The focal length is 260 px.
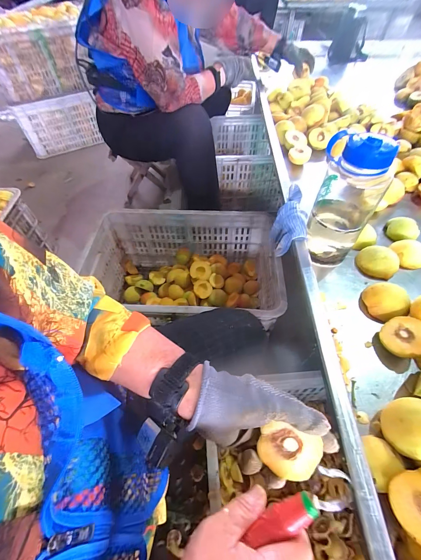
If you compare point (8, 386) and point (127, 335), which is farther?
point (127, 335)

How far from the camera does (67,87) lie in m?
1.31

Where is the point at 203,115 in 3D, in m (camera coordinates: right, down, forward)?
(-0.023, -0.517, 0.800)

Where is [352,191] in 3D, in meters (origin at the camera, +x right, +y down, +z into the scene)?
(0.376, -0.236, 0.677)

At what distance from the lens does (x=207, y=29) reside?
85.6 centimetres

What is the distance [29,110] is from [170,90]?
40.41 inches

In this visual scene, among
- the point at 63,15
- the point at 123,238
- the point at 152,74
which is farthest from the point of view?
the point at 63,15

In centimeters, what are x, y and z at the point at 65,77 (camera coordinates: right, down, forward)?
(-71.3, -100.0, 125.8)

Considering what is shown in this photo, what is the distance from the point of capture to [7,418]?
14.7 cm

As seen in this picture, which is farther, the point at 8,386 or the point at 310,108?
the point at 310,108

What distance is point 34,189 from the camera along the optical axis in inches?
54.29

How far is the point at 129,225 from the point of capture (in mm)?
825

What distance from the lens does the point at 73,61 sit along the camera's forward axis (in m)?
1.24

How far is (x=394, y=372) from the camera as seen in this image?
365 millimetres

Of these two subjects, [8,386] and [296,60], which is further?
[296,60]

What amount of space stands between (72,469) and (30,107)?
166.8 centimetres

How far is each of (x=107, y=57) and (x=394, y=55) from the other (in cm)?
121.3

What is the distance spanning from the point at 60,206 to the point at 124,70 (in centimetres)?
81.0

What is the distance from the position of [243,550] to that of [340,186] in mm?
731

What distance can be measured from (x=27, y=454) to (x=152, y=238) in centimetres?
76.7

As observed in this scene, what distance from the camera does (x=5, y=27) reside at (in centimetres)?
108.0

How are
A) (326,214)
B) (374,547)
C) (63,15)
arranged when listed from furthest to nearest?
(63,15)
(326,214)
(374,547)

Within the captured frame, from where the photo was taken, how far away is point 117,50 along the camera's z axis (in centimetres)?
70.8
